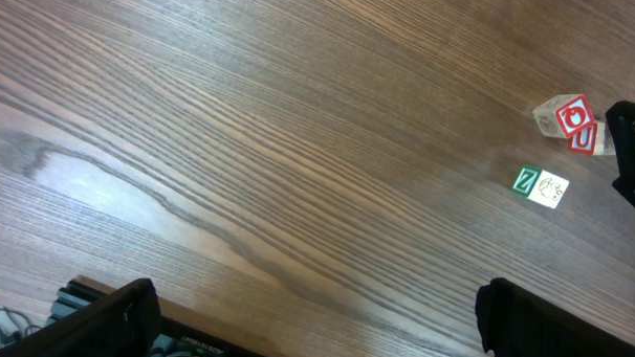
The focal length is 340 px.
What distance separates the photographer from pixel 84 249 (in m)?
0.34

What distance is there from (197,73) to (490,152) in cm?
29.0

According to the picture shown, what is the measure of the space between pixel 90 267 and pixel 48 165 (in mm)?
107

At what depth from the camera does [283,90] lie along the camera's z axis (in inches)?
12.41

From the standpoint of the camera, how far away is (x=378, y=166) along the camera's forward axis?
1.090ft

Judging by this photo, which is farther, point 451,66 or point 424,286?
point 424,286

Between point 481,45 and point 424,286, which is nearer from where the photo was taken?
point 481,45

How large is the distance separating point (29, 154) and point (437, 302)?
0.43m

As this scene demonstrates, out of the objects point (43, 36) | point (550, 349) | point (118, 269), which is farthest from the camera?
point (118, 269)

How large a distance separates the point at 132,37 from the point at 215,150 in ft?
0.40

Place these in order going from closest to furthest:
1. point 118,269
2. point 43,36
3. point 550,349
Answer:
point 550,349 → point 43,36 → point 118,269

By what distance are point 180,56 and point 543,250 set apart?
41.2cm

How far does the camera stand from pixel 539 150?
333mm

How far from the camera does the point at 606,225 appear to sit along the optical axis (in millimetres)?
351

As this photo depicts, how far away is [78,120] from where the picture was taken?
12.43 inches

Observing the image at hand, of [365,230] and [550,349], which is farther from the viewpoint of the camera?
[365,230]

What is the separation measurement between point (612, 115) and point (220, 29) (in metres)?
0.35

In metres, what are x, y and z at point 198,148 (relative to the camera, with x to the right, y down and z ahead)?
(-0.112, -0.029, 0.324)

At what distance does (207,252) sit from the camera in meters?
0.35

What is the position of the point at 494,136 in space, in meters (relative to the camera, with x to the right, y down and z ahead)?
(0.173, -0.041, 0.329)

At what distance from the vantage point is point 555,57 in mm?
314

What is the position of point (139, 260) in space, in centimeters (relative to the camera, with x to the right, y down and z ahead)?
(-17.9, 8.3, 34.6)

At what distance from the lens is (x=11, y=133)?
31.7 cm
